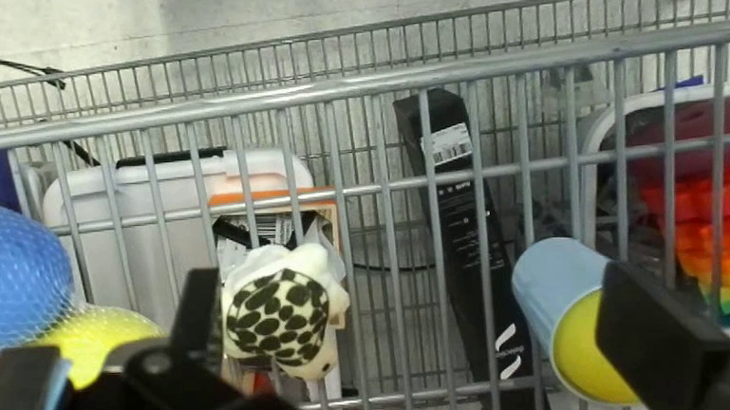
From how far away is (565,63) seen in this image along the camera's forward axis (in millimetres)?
302

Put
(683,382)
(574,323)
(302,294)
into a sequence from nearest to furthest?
(683,382), (574,323), (302,294)

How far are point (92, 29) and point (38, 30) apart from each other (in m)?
0.078

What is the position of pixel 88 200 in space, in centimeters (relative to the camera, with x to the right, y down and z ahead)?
(-29.2, -0.5, 71.0)

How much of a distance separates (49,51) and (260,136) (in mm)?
329

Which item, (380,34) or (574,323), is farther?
(380,34)

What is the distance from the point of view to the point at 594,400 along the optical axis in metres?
0.262

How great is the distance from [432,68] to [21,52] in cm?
83.8

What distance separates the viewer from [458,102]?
2.584 ft

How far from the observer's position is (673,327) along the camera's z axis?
0.451 feet

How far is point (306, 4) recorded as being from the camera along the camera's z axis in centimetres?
96.4

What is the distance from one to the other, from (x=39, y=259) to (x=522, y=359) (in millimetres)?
657

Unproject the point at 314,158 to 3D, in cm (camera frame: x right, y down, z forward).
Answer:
(-7.0, -6.3, 94.4)

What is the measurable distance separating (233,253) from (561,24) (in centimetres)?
52.1

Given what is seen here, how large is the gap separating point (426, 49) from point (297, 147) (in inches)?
8.33

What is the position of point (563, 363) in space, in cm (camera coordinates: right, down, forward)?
(6.9, 5.6, 25.5)

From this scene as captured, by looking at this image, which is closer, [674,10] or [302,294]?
[302,294]

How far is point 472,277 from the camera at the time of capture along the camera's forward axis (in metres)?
0.809

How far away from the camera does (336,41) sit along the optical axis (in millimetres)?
915

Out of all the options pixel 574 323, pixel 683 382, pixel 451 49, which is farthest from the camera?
pixel 451 49

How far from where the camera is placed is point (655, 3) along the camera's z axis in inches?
36.58

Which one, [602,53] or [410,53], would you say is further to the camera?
[410,53]

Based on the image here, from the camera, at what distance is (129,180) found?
2.324ft
